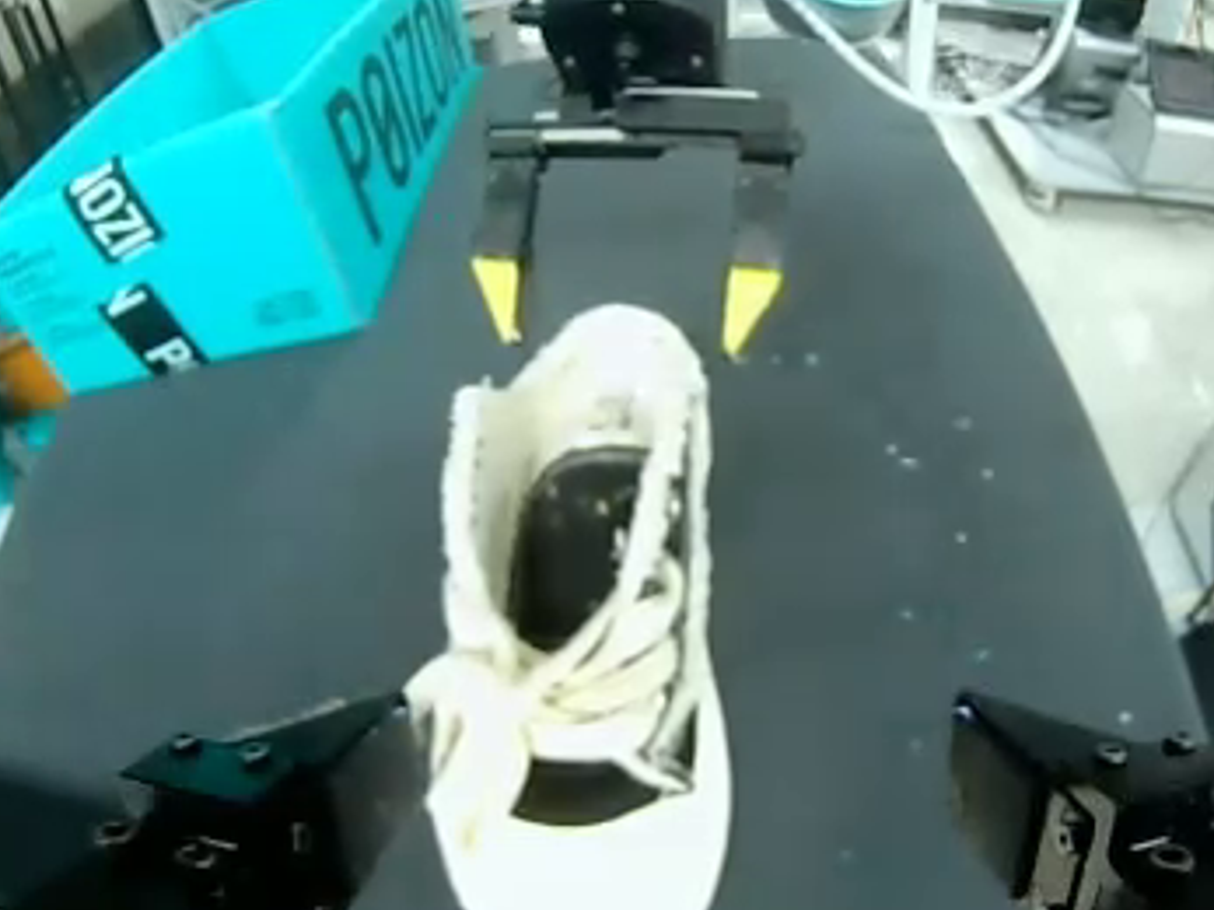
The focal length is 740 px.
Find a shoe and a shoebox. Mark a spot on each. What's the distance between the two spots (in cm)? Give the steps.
Shoe: at (568, 701), depth ≈ 19.3 cm
Shoebox: at (225, 211), depth ≈ 33.4 cm
Gap across the image ≈ 29.5 cm
Depth gap = 33.4 - 19.3 = 14.1 cm
Distance = √(gap across the image² + depth gap²) = √(29.5² + 14.1²) = 32.7 cm
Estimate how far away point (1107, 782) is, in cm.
6.4
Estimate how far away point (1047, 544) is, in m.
0.292
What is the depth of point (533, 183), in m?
0.304
